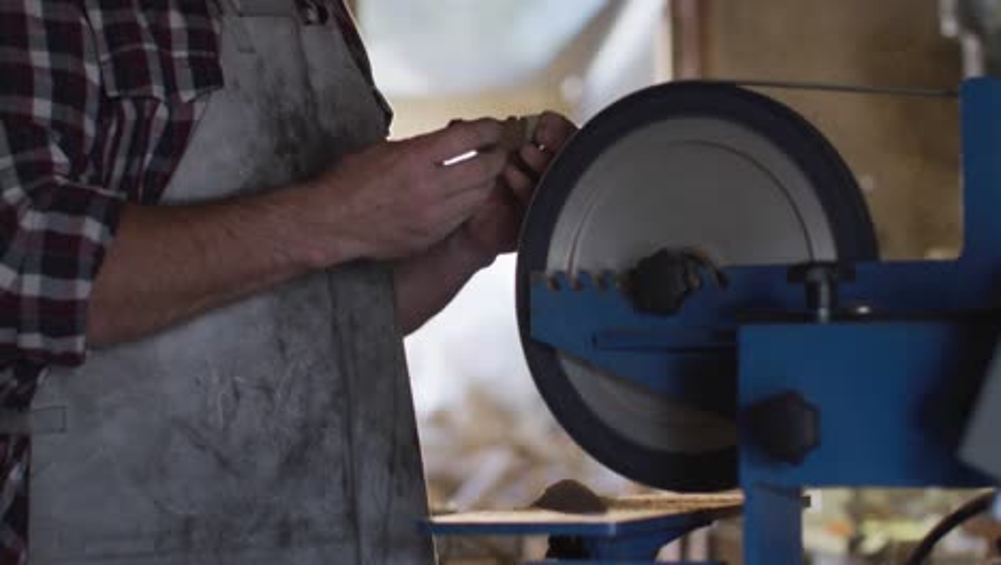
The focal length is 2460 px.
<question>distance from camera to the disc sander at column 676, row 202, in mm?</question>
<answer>1815 mm.</answer>
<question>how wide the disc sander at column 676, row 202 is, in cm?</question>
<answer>29.0 cm.</answer>
